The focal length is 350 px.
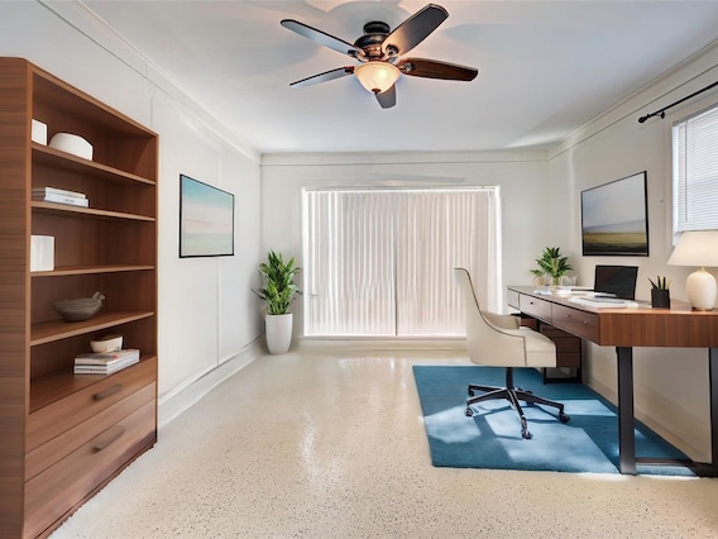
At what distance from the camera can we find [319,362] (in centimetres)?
418

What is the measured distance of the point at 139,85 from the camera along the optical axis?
2.42 metres

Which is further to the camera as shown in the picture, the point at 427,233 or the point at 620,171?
the point at 427,233

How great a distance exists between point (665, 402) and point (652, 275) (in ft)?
3.01

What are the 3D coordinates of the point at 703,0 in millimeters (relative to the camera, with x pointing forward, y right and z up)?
(1706, 1762, 1373)

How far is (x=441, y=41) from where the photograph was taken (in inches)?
83.2

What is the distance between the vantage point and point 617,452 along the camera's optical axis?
2.14m

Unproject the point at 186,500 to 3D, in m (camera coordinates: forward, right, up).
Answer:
(1.82, -0.88, -1.19)

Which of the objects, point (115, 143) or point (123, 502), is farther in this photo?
point (115, 143)

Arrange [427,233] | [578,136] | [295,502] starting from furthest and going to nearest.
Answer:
1. [427,233]
2. [578,136]
3. [295,502]

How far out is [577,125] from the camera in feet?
11.4

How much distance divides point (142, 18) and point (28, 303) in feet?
5.37

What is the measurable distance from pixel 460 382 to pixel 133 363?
9.03ft

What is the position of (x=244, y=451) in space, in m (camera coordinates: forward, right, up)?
(2.28, -0.74, -1.18)

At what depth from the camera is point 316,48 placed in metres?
2.22

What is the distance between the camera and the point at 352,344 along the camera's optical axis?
15.5ft

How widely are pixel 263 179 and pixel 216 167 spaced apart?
1219mm

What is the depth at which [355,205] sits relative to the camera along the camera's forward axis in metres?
4.69

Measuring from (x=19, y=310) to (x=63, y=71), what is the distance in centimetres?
132

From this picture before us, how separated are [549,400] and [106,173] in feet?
11.6

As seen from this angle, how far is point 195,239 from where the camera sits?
312cm

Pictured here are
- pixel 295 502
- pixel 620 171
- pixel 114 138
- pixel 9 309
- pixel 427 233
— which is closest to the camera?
pixel 9 309

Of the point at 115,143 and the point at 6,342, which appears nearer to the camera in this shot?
the point at 6,342
